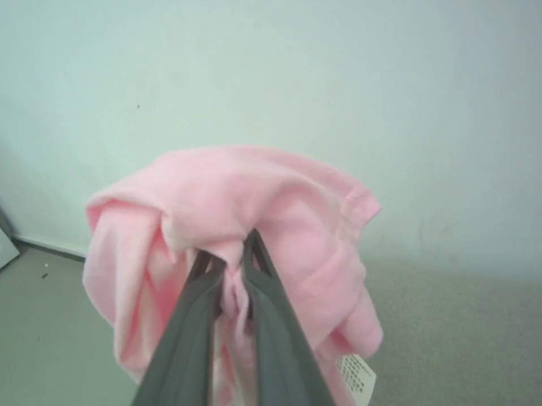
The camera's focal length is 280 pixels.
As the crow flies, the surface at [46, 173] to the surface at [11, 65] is 12.7 inches.
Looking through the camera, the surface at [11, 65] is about 21.8 inches away.
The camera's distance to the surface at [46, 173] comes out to 30.1 inches.
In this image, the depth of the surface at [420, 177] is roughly 17.9 inches.
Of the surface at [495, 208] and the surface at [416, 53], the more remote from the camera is the surface at [495, 208].
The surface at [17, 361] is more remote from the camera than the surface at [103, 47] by 9.9 inches.
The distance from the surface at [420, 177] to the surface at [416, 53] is 7.2 inches.
